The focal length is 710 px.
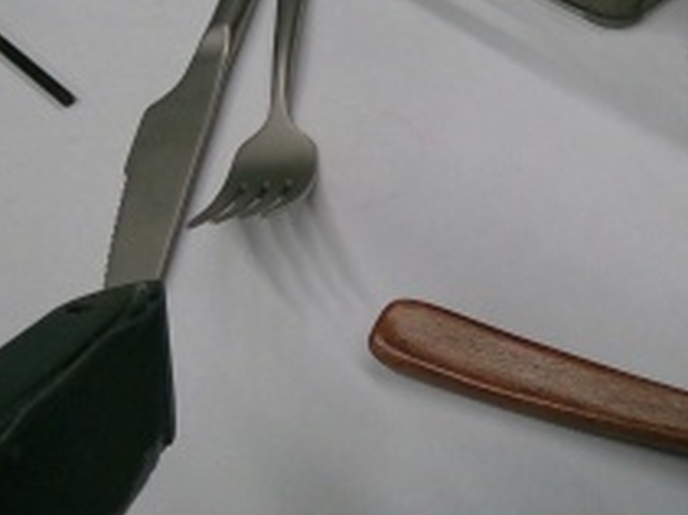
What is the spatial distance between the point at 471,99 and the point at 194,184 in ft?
0.262

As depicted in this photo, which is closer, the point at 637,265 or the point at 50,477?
the point at 50,477

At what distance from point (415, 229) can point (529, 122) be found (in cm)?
4.9

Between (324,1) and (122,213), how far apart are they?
10.4cm

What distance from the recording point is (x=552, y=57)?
207 millimetres

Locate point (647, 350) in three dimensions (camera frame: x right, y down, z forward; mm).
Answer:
(64, 20, 143)

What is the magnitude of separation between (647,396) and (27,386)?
0.357ft

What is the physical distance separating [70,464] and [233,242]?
0.113 m

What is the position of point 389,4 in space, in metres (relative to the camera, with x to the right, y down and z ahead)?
(0.016, -0.084, 0.236)

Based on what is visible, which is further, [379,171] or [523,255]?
[379,171]

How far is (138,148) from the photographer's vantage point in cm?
20.3

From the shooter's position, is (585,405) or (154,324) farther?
(585,405)

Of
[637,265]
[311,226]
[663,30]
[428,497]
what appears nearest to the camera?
[428,497]

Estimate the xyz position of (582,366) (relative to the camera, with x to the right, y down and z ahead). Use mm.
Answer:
(48, 22, 138)

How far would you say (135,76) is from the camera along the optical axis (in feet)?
0.753

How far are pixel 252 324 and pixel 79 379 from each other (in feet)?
0.305

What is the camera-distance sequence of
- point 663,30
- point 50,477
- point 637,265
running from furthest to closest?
point 663,30, point 637,265, point 50,477

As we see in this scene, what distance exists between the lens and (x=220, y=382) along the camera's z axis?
6.12 inches

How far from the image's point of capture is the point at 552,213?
0.170m

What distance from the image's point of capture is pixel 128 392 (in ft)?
0.261

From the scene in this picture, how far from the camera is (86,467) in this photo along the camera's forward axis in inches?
2.83

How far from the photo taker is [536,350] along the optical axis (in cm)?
14.1

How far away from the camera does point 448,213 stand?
17.5 centimetres
